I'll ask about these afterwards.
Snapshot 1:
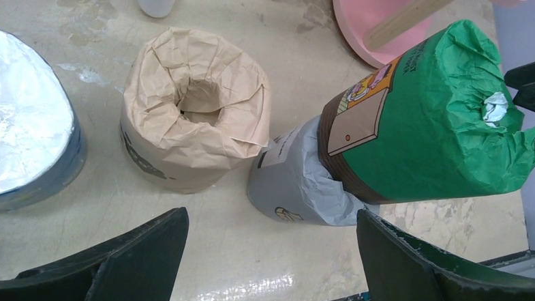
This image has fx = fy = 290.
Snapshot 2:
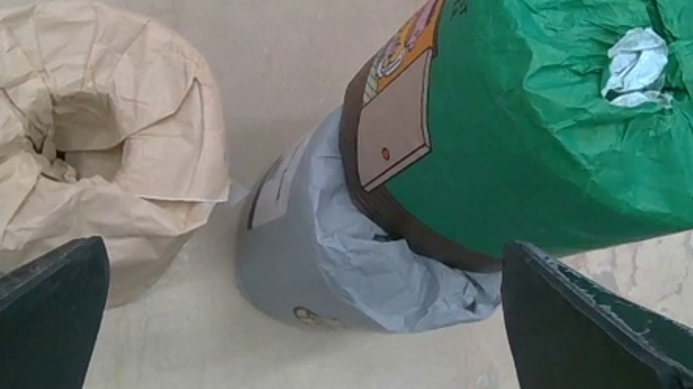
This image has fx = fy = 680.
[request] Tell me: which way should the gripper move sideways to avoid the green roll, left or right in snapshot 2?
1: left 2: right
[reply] 1
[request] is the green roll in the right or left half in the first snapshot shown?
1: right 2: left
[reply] 1
